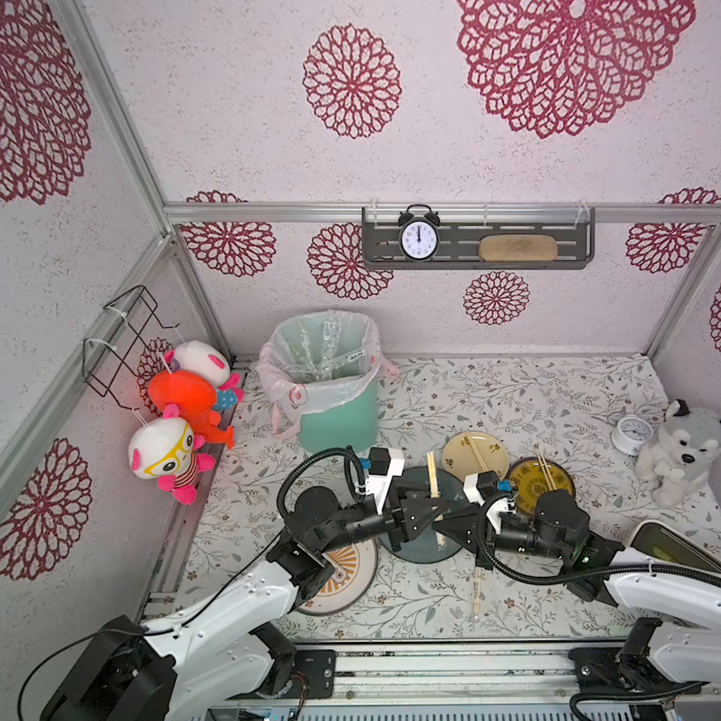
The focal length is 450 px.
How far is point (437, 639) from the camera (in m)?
0.800
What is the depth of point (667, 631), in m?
0.648
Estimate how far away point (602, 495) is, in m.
0.976
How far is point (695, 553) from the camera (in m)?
0.831
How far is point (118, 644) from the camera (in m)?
0.428
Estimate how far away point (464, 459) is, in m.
1.023
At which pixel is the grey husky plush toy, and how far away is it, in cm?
(675, 463), 86.3 cm
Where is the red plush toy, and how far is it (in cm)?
(192, 393), 91.0 cm
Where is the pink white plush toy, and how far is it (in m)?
(195, 357), 0.954 m
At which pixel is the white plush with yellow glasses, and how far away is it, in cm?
(166, 450), 80.2 cm
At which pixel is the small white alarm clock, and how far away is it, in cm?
(632, 431), 103.6 cm
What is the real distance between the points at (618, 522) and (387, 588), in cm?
49.3
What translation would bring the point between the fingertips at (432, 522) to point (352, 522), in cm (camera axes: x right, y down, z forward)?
-11.8, -1.7, -6.3
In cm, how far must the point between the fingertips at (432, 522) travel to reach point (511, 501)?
13.6
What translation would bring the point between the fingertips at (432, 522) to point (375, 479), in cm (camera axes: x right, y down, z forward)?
-8.3, -8.1, -7.8
